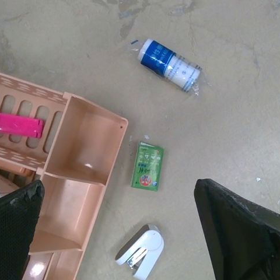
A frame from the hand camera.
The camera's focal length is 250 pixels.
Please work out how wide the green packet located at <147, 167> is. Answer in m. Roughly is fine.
0.03m, roughly.

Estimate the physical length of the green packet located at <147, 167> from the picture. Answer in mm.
I'd say 57mm.

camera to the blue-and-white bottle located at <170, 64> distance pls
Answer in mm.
Roughly 316mm from the viewpoint.

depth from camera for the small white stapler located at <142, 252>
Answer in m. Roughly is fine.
It's roughly 0.31m from the lens.

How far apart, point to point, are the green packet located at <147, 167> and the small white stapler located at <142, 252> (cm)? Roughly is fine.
Looks like 11cm.

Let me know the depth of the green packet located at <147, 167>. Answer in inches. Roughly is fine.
Estimated at 13in.

